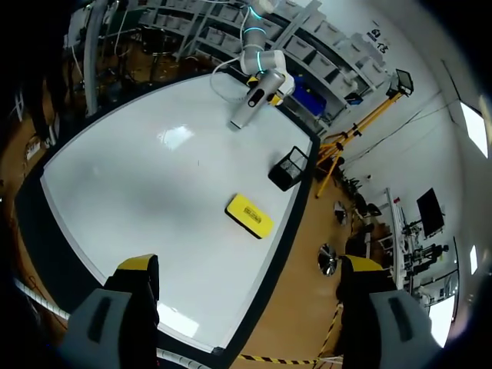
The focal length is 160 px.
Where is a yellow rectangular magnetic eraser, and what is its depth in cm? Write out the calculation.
Position in the image: (240, 209)
Opposite edges: (231, 201), (270, 232)
Apparent span = sqrt((270 - 231)^2 + (232 - 201)^2) = 50 px
Physical span ≈ 11.2 cm
Depth = focal length * physical span / apparent span = 160 * 11.2 / 50 = 35.8 cm
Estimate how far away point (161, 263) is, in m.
0.237
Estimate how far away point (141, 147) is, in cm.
31.1
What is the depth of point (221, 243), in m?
0.314
